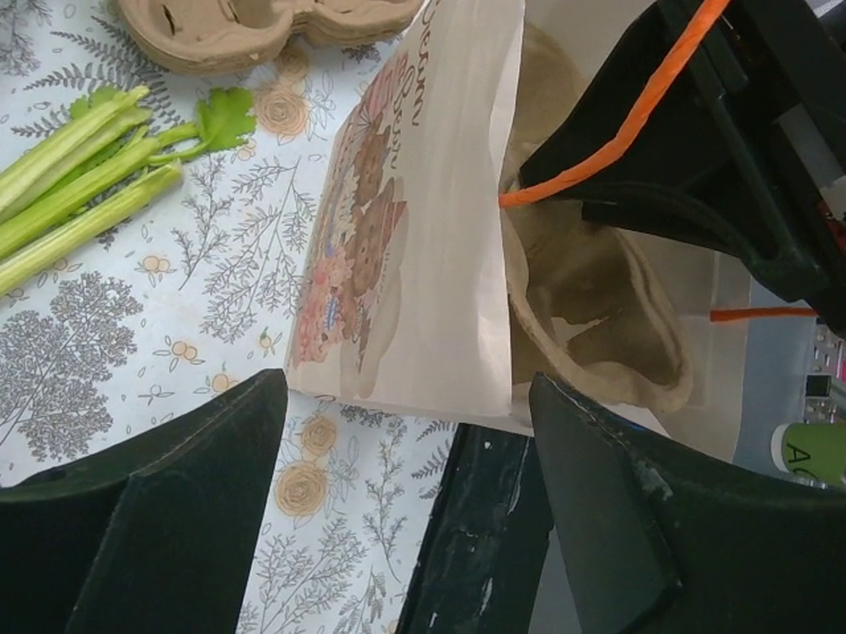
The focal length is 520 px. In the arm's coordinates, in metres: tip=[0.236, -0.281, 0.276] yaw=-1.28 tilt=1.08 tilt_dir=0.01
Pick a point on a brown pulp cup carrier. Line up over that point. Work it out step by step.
Brown pulp cup carrier: pixel (247, 40)
Spot straight below the gripper: (252, 389)
Gap right in the picture ≈ -0.025 m
Gap up in the picture ≈ 0.220 m
Picture right, in the arm's axes = (cos(yaw), sin(yaw)) = (cos(-1.28), sin(-1.28)) = (0.287, -0.958)
Picture up, in the arm's axes = (-sin(yaw), cos(yaw)) = (0.958, 0.287)
Move = gap right × picture right + gap up × picture up = -0.025 × (0.287, -0.958) + 0.220 × (0.958, 0.287) = (0.204, 0.087) m
Target = tip + move = (0.236, -0.281) + (0.204, 0.087) = (0.440, -0.194) m
Length of the move = √(0.204² + 0.087²) = 0.222 m
Lined up before moving (within 0.02 m)? 0.222 ≥ 0.02, so no
